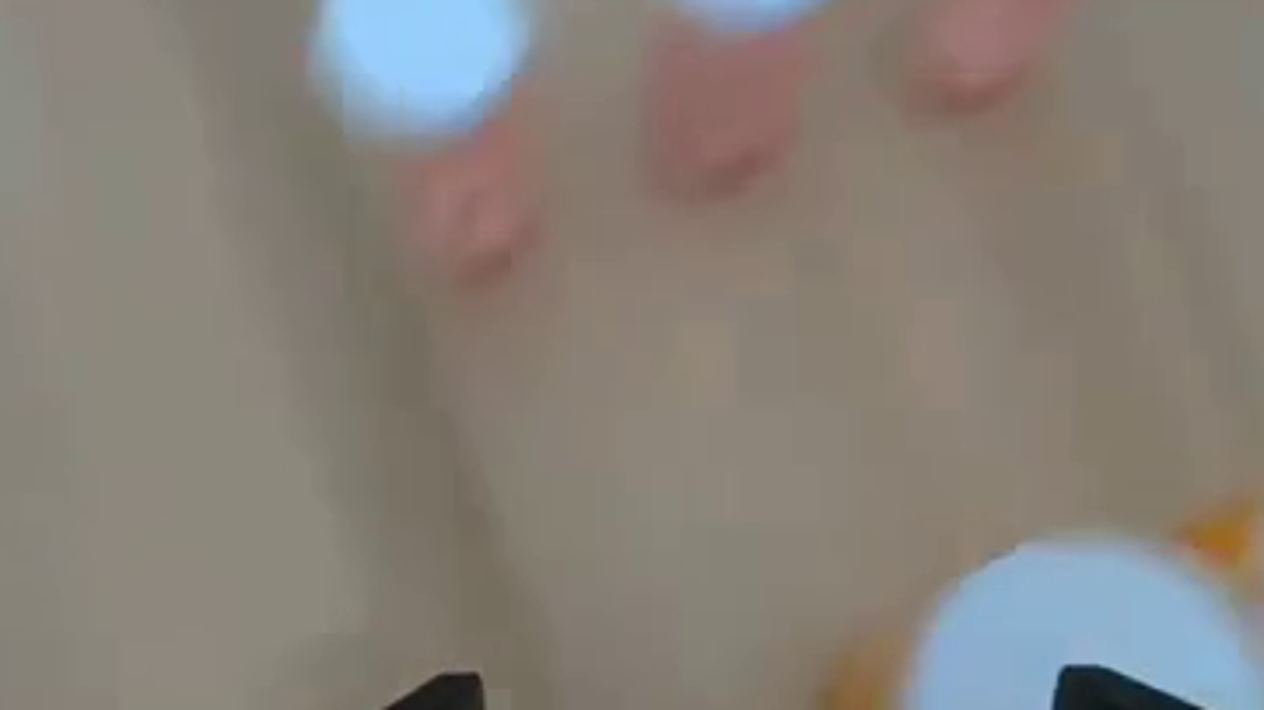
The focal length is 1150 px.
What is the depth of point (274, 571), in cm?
34.0
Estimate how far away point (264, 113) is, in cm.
36.4
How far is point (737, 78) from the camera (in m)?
0.177
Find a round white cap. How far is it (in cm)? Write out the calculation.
Pixel: (418, 47)
Edges: (316, 27), (533, 27)
Apparent size = 533 - 316 = 217 px
Physical size ~ 2.8 cm
Depth = focal length * physical size / apparent size = 1150 * 2.8 / 217 = 14.8 cm
